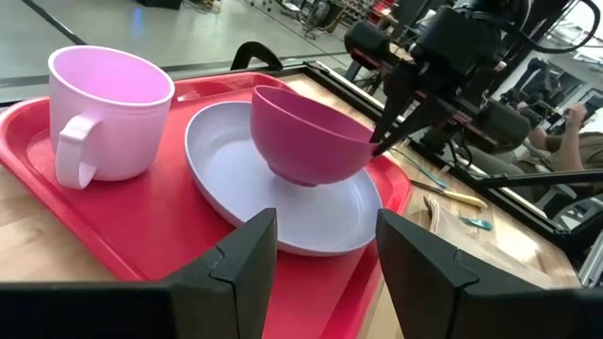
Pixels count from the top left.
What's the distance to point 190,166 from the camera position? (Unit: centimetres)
About 28.5 centimetres.

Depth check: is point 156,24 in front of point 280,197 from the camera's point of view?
No.

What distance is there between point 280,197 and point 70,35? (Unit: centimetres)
About 254.4 centimetres.

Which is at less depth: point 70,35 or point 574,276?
Point 574,276.

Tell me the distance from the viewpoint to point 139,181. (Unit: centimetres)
About 29.3 centimetres.

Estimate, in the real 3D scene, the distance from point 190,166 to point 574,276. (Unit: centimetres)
About 73.3 centimetres.

